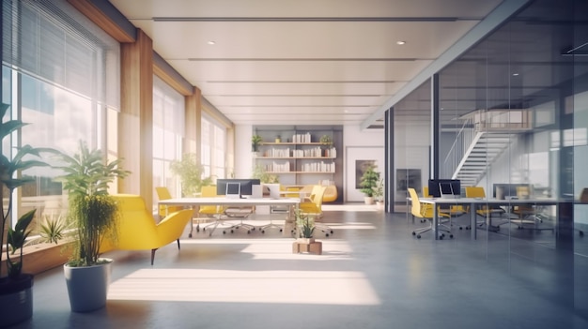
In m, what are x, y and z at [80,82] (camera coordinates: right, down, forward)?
(-2.93, -1.12, 5.43)

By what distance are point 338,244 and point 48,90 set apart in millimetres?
4771

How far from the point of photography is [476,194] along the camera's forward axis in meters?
8.81

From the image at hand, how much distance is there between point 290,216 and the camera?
26.1ft

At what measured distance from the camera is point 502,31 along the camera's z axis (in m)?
5.50

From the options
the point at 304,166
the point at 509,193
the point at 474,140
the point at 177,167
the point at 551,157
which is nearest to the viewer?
the point at 551,157

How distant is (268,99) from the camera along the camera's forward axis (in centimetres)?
1166

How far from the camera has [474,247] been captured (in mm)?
6414

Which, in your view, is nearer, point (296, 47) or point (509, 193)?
point (509, 193)

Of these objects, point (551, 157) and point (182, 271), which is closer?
point (551, 157)

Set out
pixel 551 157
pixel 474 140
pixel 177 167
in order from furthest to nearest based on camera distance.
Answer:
pixel 474 140 > pixel 177 167 > pixel 551 157

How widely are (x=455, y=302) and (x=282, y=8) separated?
4204 millimetres

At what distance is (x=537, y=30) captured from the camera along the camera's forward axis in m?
4.71

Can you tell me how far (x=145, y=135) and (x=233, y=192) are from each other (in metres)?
1.91

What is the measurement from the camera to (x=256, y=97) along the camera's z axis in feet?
37.5

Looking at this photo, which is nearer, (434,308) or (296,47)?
(434,308)

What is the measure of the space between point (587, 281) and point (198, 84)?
8.92 m

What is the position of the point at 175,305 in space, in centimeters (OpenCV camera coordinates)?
(-106, 125, 352)

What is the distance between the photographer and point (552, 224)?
13.8 feet

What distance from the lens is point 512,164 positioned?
15.6ft

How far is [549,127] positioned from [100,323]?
4.57 m

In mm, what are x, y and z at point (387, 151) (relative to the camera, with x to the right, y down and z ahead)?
(3066, -431, 12969)

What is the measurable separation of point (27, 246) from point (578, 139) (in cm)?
584
